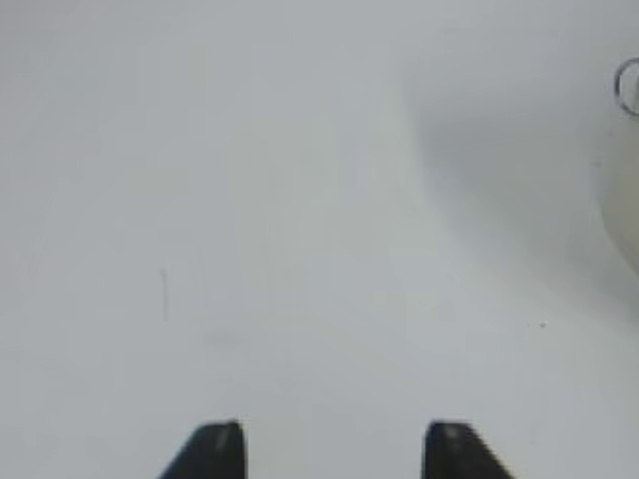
Q: depth from camera for the spot at pixel 453,283
[inches]
A: 19.1
Q: Please compute the straight-line distance between the spot at pixel 176,135 and the spot at pixel 74,137. [inches]
A: 2.3
Q: Checking: how far is the spot at pixel 87,299 from the spot at pixel 426,0 (inches)?
A: 13.8
Q: Report the depth value at the spot at pixel 176,135. [inches]
A: 22.0
